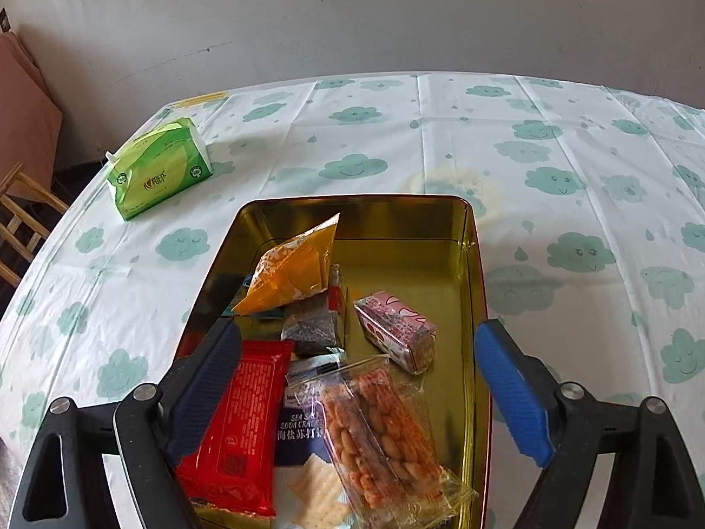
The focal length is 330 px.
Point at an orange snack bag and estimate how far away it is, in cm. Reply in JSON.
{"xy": [295, 268], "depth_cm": 19.8}
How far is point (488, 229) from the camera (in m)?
0.266
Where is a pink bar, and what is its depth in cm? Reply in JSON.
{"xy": [395, 330], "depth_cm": 17.8}
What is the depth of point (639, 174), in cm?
28.3
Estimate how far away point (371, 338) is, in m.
0.204
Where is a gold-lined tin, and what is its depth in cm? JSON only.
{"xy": [414, 214], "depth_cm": 24.2}
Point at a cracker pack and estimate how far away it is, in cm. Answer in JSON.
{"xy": [305, 465], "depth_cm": 14.4}
